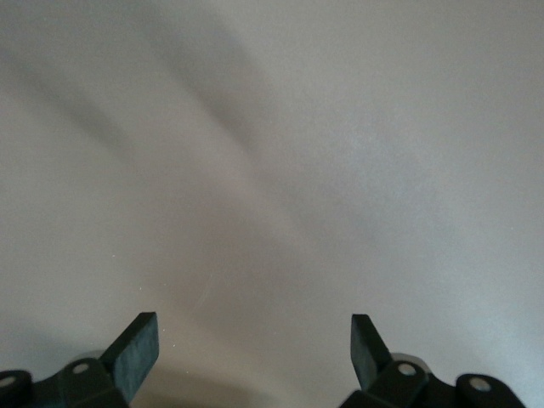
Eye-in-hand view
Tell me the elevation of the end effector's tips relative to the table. 5.0 in
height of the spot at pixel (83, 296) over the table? 0.0 in
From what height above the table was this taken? 9.5 in
